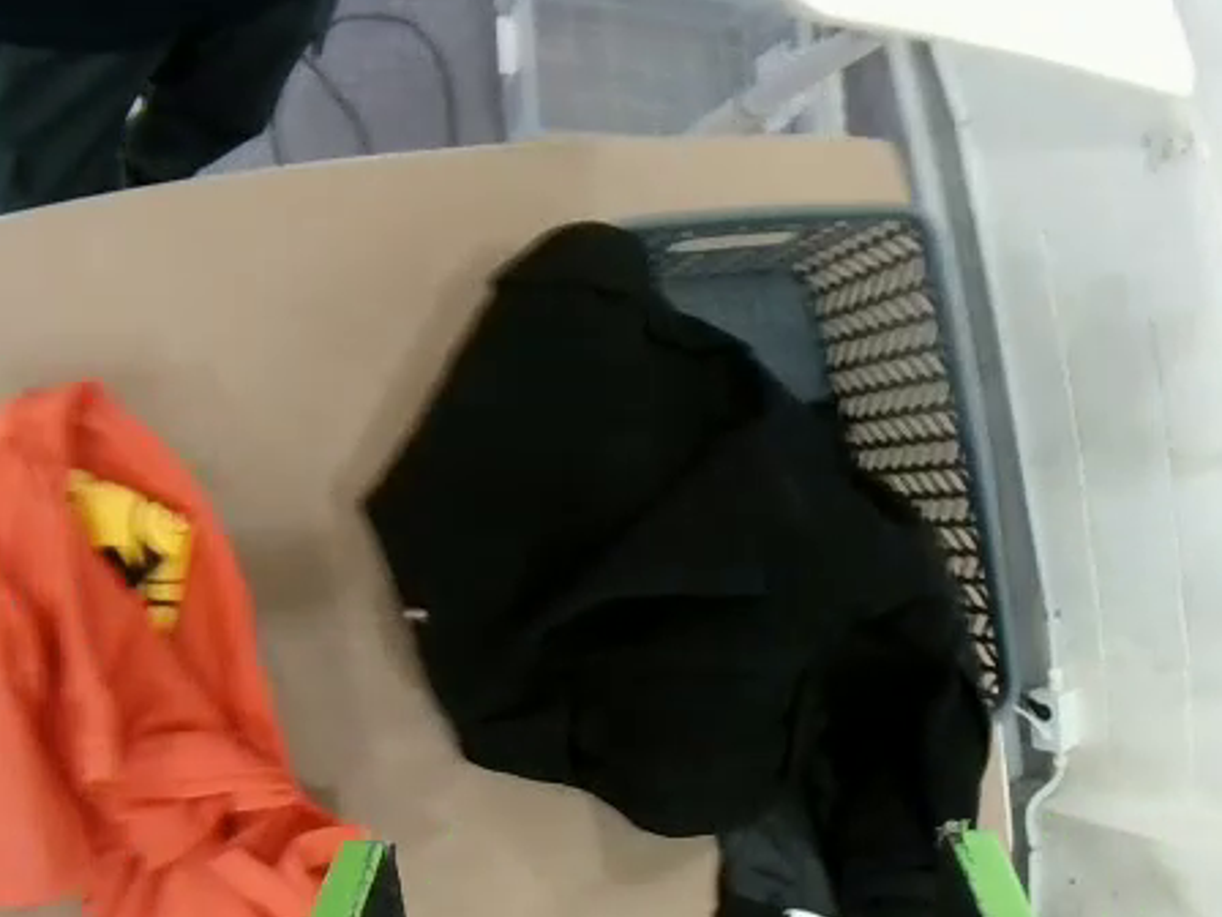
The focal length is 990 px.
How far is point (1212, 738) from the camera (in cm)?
154.9
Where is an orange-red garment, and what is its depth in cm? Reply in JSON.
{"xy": [113, 751], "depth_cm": 39.0}
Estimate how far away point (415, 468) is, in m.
0.436
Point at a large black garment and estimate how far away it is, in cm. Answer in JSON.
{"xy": [683, 618], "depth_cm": 43.0}
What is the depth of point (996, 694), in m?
0.564
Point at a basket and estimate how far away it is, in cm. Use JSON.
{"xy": [827, 296], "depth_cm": 62.2}
